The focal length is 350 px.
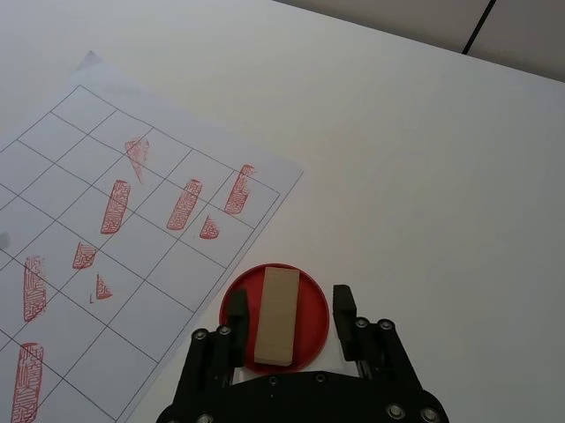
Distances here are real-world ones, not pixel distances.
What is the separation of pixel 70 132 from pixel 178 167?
0.296 ft

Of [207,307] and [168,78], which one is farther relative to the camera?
[168,78]

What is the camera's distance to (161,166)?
25.0 centimetres

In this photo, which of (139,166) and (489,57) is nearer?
(139,166)

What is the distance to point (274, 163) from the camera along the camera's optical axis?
0.25 metres

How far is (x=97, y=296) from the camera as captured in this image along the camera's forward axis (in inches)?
8.24

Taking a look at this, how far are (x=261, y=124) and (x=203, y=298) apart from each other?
0.14m

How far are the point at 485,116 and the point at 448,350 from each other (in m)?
0.18

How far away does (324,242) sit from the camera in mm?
227

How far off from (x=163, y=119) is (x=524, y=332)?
0.28 metres

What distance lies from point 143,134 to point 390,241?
19.4 centimetres

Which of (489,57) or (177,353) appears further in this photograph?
(489,57)

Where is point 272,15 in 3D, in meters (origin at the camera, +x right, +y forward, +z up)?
(-0.008, 0.324, 0.185)

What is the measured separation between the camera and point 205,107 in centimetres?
27.4

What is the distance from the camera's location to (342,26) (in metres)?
0.32

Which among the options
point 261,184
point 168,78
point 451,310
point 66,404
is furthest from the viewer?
point 168,78

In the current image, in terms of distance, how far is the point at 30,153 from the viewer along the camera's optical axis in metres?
0.25

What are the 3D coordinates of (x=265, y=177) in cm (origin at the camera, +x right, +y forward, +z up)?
(-1.1, 24.7, 2.4)

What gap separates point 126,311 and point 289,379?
134 millimetres

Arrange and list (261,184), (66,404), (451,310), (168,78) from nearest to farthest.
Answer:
(66,404) < (451,310) < (261,184) < (168,78)

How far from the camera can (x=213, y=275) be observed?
21.7 cm

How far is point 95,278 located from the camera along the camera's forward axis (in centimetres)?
21.4

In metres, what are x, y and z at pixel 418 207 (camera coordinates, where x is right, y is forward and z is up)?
(0.094, 0.237, 0.003)
